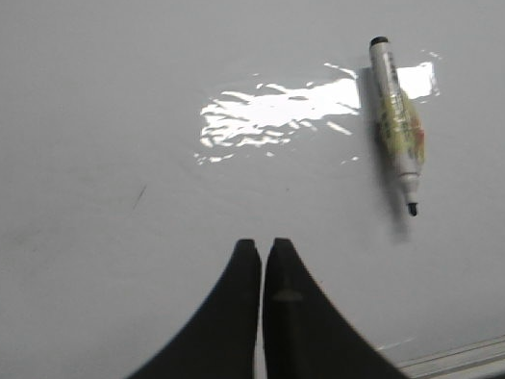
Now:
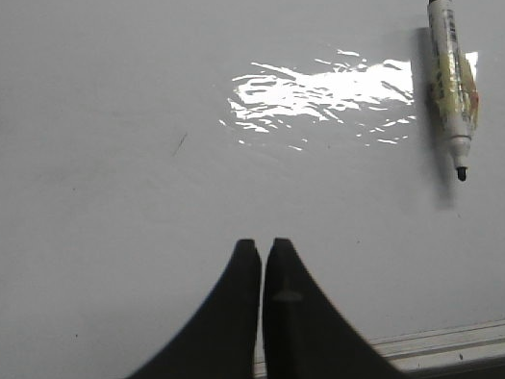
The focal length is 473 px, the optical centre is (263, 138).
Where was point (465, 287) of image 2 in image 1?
[425, 317]
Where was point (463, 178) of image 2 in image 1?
[414, 213]
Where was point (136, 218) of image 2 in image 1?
[96, 278]
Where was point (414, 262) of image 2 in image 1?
[375, 297]
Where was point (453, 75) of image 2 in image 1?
[397, 115]
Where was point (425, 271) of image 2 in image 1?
[387, 305]
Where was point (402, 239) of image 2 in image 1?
[363, 275]
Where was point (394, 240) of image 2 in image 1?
[356, 277]
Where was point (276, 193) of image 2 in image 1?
[238, 240]
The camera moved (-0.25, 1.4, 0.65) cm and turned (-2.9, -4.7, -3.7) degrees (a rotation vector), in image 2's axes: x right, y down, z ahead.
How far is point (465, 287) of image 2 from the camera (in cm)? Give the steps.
Same point in image 1: (425, 317)
Lens distortion: small
Without the rotation = (425, 317) rotated by (2.9, 4.7, 3.7) degrees = (455, 307)
Shift in y = 307 − 287 = 20 px
Pixels from centre = 307 − 138 = 169 px
Depth = (focal length × move down − pixels from centre × move ahead) ÷ shift = (473 × 1.4 − 169 × 0.65) ÷ 20 = (662.2 − 109.85) ÷ 20 = 552.35 ÷ 20 = 27.6 cm
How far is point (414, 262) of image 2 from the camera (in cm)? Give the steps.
Same point in image 1: (375, 297)
Lens distortion: small
Without the rotation = (375, 297) rotated by (2.9, 4.7, 3.7) degrees = (405, 282)
Shift in y = 282 − 262 = 20 px
Pixels from centre = 282 − 138 = 144 px
Depth = (focal length × move down − pixels from centre × move ahead) ÷ shift = (473 × 1.4 − 144 × 0.65) ÷ 20 = (662.2 − 93.6) ÷ 20 = 568.6 ÷ 20 = 28.4 cm
